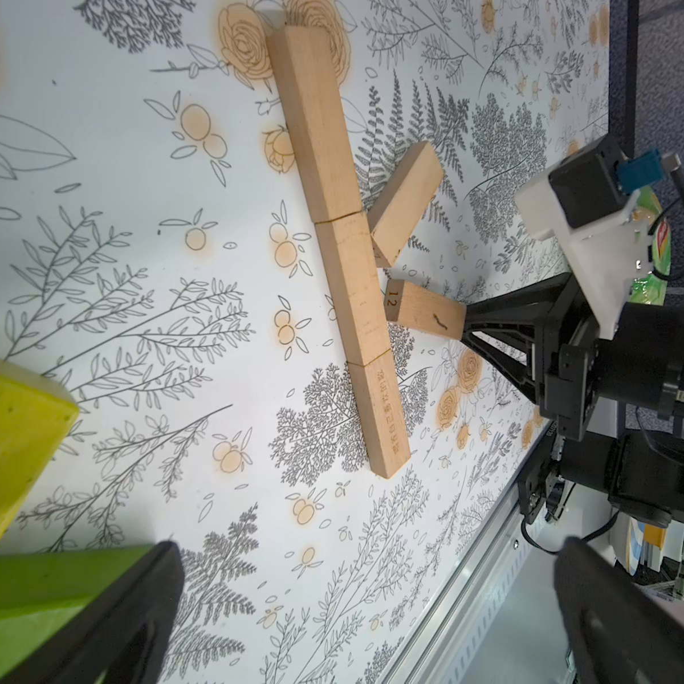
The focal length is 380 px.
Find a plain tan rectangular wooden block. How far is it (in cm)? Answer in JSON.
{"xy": [298, 46], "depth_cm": 16.3}
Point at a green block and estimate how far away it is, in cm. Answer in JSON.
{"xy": [28, 592], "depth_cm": 11.3}
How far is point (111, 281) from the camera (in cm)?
13.7
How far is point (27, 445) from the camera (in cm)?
10.3
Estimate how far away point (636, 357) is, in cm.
21.6
